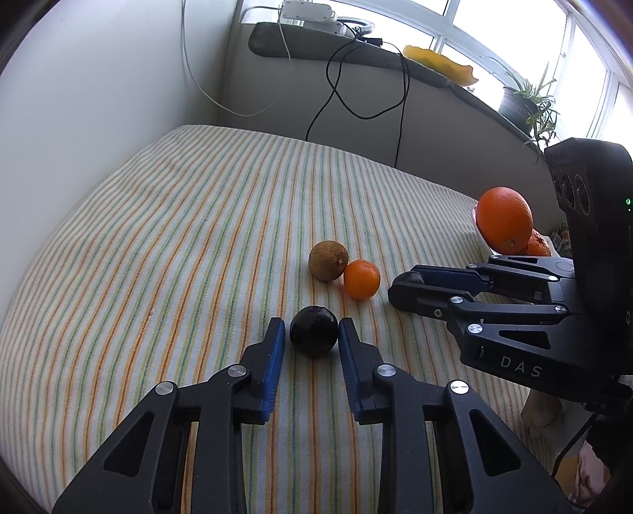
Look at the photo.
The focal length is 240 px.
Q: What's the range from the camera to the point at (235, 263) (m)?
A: 0.147
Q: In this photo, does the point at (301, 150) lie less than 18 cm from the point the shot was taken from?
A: no
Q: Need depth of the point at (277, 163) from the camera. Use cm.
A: 24.4
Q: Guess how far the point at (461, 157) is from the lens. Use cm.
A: 47.4
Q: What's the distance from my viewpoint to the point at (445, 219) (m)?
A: 0.256
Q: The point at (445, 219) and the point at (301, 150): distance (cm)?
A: 19.6
